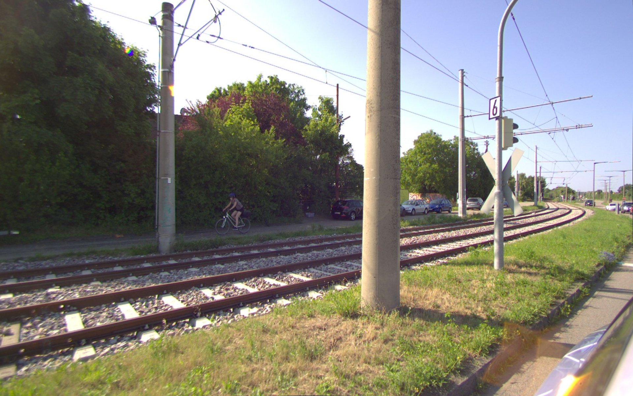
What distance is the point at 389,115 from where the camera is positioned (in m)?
3.87

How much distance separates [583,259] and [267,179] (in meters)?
15.7

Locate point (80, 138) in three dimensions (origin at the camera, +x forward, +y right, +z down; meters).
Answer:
(15.34, -10.85, -2.53)

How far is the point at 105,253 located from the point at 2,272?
2.43 m

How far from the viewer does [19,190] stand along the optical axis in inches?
473

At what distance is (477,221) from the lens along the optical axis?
2355 cm

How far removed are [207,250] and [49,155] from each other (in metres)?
8.55

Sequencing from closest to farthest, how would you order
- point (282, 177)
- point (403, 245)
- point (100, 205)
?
point (403, 245)
point (100, 205)
point (282, 177)

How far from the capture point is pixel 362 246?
11.2 metres

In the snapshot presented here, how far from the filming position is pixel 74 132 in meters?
15.4

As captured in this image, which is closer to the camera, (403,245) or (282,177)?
(403,245)

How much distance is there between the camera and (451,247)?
1095 centimetres

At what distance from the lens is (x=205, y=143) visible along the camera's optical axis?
56.1 ft

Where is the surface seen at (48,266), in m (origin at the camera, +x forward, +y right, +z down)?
(7.74, -6.23, 1.64)

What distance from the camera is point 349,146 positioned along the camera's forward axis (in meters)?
25.5

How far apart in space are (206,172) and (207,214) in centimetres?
224

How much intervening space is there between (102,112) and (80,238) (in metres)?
5.26

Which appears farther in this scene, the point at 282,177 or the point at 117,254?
the point at 282,177

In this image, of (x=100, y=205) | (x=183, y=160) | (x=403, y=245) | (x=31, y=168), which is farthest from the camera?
(x=183, y=160)

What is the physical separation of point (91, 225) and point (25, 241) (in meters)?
2.38

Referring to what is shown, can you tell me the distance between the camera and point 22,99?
11.5 m

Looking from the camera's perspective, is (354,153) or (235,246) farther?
(354,153)

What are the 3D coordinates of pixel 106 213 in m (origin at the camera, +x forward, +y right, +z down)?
(15.77, -9.92, 0.88)
